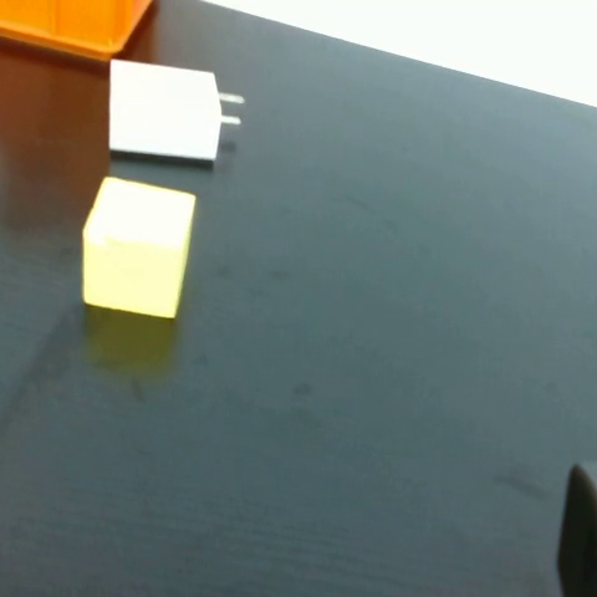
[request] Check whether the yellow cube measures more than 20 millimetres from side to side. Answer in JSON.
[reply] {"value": true}
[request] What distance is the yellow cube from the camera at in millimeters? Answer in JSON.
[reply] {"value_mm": 271}
